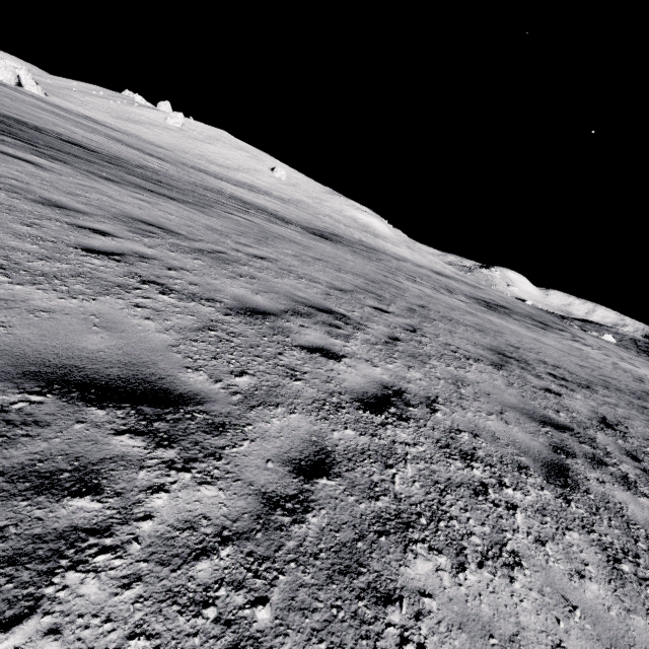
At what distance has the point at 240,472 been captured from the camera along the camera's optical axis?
1.97 metres

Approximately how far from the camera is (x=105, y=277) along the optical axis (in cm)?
373

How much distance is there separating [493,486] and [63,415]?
3.30m

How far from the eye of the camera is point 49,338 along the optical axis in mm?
2410

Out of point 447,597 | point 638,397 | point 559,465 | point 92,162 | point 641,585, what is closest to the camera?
point 447,597

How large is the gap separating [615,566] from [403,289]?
11.6 m

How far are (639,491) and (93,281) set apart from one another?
689 cm

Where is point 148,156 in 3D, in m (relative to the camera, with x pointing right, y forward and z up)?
(-16.06, 29.62, 15.32)

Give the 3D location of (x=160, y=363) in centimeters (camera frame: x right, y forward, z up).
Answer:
(-134, 265, -32)

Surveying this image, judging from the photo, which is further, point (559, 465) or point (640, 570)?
point (559, 465)

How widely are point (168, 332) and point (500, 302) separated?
41.9 metres

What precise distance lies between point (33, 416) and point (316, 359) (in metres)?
2.60

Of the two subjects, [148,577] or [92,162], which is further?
[92,162]

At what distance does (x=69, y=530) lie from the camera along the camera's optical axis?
53.6 inches

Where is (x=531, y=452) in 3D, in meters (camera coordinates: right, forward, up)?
(2.45, 3.83, -1.51)

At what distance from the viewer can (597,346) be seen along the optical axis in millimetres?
32844

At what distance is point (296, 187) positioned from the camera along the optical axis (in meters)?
73.8

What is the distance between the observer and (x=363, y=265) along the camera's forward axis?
16.5m

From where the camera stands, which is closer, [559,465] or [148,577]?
[148,577]

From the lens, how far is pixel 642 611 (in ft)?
7.21

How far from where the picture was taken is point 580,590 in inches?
85.0

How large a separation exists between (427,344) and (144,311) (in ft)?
17.0

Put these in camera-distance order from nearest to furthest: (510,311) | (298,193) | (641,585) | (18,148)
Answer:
(641,585), (18,148), (510,311), (298,193)
